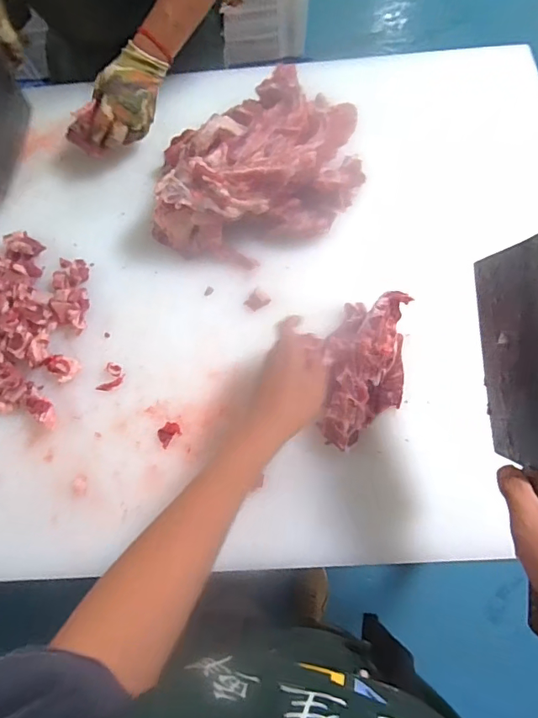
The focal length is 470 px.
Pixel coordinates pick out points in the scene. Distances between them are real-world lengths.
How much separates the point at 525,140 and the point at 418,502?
55.1 cm

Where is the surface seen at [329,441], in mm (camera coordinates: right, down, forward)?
(75, 103, 583)

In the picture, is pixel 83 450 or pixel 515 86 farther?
pixel 515 86

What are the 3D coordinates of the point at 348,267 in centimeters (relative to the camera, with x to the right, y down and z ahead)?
(11.1, -12.7, 65.2)

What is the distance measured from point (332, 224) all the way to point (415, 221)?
0.394 feet

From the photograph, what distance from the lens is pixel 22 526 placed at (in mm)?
567

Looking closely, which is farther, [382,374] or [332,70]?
[332,70]

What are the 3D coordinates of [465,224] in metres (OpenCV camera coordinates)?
(0.276, -0.189, 0.658)

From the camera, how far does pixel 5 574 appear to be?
54.7cm

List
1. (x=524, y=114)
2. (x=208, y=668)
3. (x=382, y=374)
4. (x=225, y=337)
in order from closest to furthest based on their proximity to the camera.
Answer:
(x=208, y=668) → (x=382, y=374) → (x=225, y=337) → (x=524, y=114)

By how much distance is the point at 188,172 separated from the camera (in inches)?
23.66

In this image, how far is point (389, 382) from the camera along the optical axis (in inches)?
23.15

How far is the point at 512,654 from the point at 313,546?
90.7cm

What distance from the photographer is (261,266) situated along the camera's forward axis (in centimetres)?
66.0

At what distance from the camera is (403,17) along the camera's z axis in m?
1.68

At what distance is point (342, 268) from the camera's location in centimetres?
65.3

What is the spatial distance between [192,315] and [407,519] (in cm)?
38.2

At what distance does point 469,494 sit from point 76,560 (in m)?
0.47

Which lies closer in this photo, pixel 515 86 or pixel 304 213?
pixel 304 213

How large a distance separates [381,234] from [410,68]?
29.5cm

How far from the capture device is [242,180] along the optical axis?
0.60 m

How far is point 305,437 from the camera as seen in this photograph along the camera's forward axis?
1.898ft

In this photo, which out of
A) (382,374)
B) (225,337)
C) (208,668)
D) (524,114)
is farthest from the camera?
(524,114)
